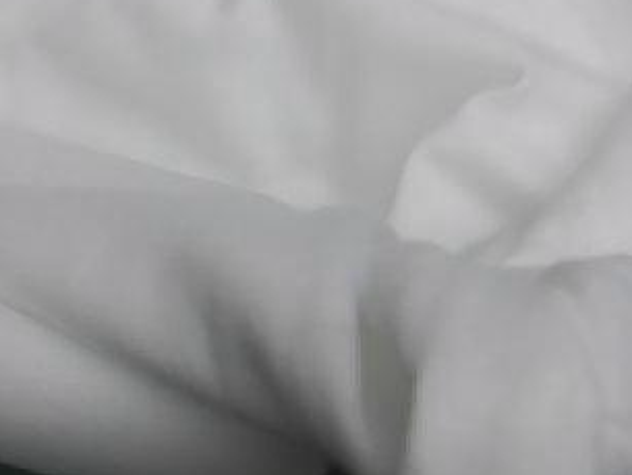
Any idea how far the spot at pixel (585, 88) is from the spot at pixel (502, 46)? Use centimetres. around 1.9 centimetres
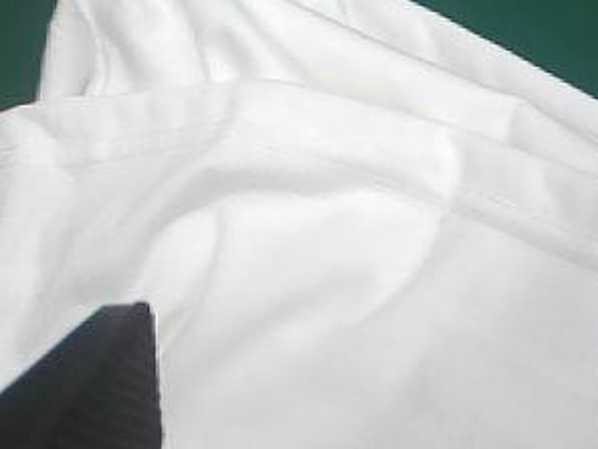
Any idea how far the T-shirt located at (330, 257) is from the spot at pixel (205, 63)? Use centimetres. around 9.2 centimetres
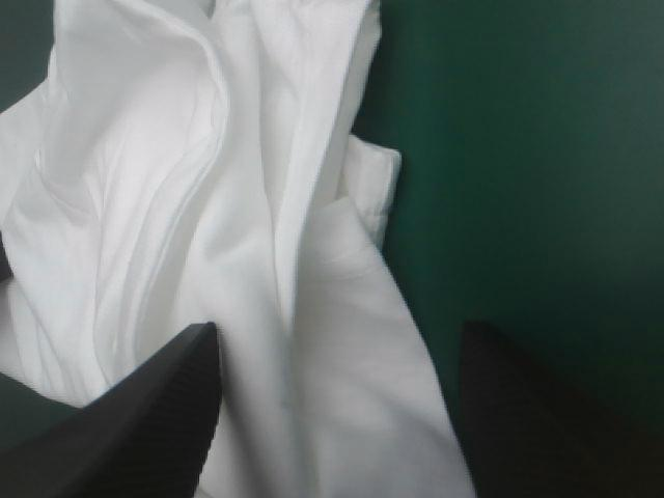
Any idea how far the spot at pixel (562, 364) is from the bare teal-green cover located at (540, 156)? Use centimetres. around 4.7 centimetres
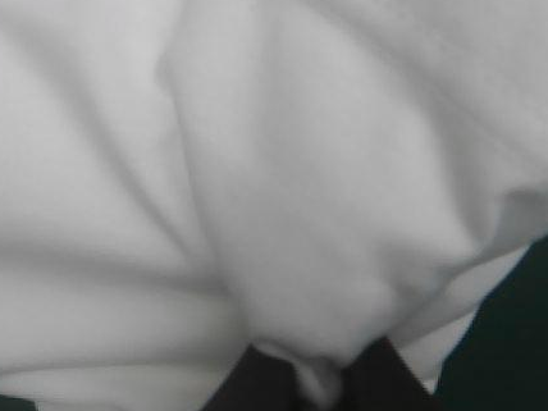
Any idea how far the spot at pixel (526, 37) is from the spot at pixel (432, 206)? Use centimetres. around 3.6 centimetres
